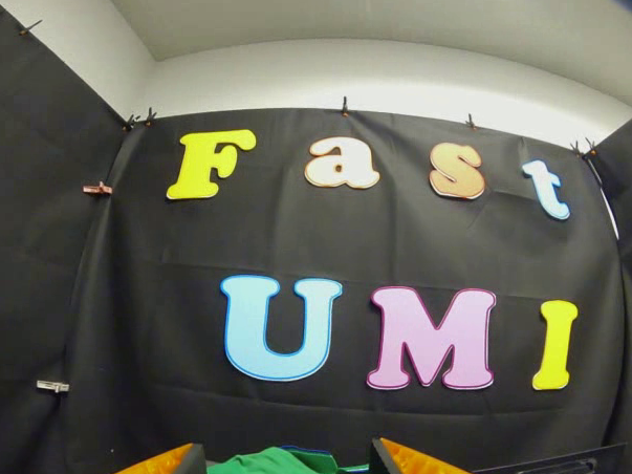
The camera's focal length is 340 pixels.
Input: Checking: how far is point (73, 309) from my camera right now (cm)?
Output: I'd say 87.8 cm.
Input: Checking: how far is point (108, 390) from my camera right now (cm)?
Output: I'd say 82.6 cm.
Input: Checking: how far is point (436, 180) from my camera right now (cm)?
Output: I'd say 111.1 cm.
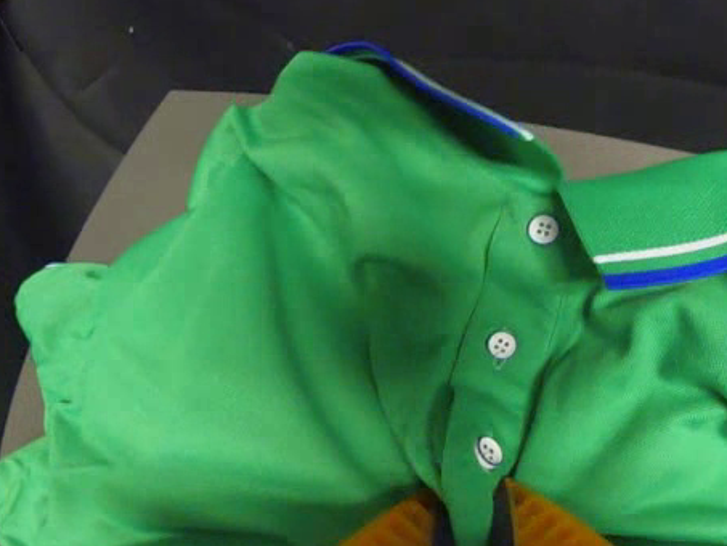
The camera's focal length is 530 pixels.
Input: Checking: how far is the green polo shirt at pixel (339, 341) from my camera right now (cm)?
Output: I'd say 15.6 cm.
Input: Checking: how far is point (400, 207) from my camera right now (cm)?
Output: I'd say 17.0 cm.
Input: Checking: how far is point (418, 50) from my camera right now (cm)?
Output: I'd say 67.3 cm.
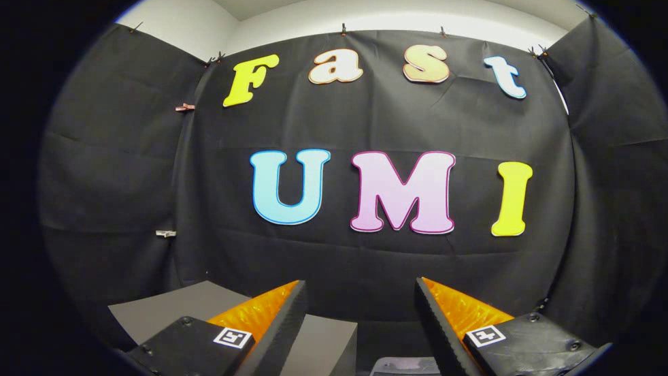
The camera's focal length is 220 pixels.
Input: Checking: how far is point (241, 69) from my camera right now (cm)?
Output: I'd say 100.1 cm.
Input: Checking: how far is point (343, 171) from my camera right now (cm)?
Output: I'd say 80.4 cm.
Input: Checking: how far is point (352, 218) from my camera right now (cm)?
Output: I'd say 78.0 cm.
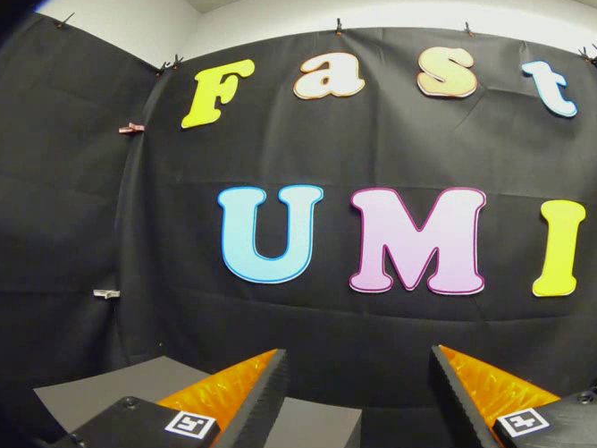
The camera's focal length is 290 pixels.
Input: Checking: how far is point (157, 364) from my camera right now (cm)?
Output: I'd say 42.6 cm.
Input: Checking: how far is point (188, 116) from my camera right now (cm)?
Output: I'd say 107.5 cm.
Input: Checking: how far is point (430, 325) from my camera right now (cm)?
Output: I'd say 67.8 cm.
